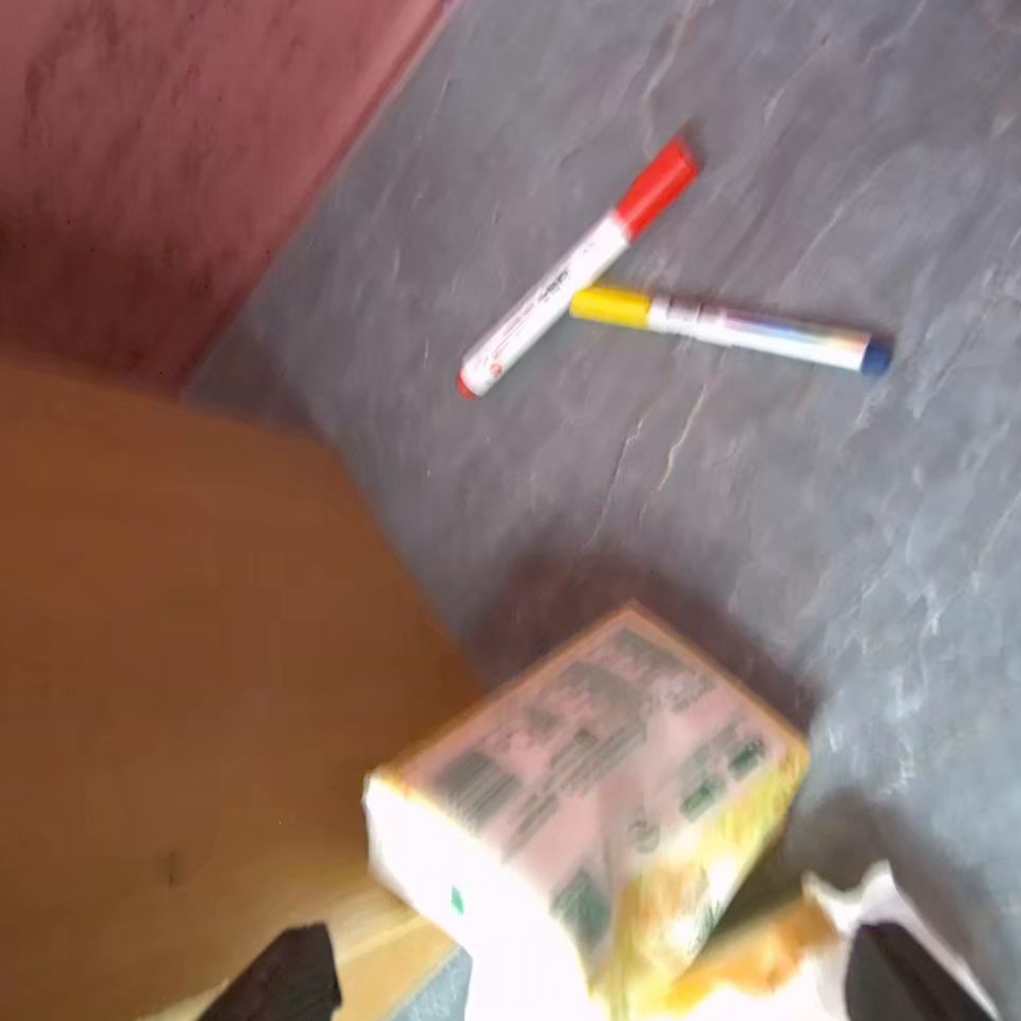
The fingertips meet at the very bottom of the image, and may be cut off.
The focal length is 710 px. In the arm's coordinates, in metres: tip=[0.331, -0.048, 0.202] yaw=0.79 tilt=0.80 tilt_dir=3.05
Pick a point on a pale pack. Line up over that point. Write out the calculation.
Pale pack: pixel (589, 789)
Going straight down, the gripper lands at: (877, 781)
Gap right in the image ≈ -0.062 m
Gap up in the image ≈ 0.003 m
Image right, in the arm's axes = (cos(yaw), sin(yaw)) = (cos(0.79), sin(0.79)) = (0.704, 0.710)
Image up, in the arm's axes = (-sin(yaw), cos(yaw)) = (-0.710, 0.704)
Move = gap right · image right + gap up · image up = -0.062 · (0.704, 0.710) + 0.003 · (-0.710, 0.704) = (-0.046, -0.042) m
Target = tip + move = (0.331, -0.048) + (-0.046, -0.042) = (0.285, -0.090) m
Distance to move = √((-0.046)² + (-0.042)²) = 0.062 m
Lined up before moving (within 0.02 m)? 0.062 ≥ 0.02, so no
